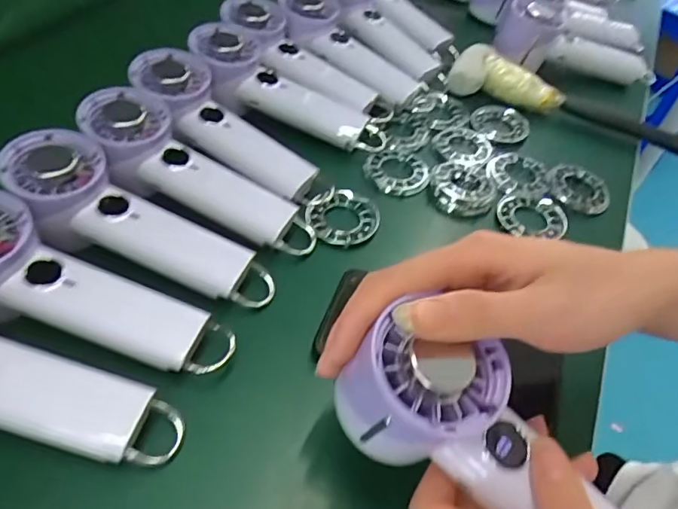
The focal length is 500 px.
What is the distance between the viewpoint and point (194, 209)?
0.378 metres

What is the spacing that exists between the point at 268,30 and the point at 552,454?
442mm

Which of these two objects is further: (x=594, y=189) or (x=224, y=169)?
(x=594, y=189)

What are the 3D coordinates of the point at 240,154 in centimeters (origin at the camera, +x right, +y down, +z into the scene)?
(-8.2, -8.3, 41.7)

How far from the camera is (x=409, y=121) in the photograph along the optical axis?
514 mm

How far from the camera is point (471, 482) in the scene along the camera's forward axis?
214 mm

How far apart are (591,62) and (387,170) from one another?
0.378 meters

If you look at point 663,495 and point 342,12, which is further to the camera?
point 342,12

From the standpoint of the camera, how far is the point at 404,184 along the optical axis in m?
0.444

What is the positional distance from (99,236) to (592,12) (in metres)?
0.725

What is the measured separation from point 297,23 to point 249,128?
0.158m

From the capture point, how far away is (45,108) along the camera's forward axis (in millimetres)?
1441

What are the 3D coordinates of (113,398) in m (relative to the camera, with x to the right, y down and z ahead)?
(-0.124, 0.079, 0.276)

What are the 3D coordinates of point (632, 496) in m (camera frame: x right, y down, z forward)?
(0.238, 0.196, 0.407)

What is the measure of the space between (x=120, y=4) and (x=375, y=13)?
3.024 feet

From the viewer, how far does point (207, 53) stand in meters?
0.435

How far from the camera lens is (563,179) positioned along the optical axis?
467 millimetres

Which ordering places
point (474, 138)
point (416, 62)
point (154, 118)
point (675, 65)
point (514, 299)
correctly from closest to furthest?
point (514, 299), point (154, 118), point (474, 138), point (416, 62), point (675, 65)

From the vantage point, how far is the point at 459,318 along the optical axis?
198 mm

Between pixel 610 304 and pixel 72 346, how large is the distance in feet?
0.929

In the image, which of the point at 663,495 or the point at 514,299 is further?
the point at 663,495

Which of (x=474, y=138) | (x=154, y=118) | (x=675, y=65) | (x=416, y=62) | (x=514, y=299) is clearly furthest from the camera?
(x=675, y=65)

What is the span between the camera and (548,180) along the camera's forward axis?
46.6 centimetres
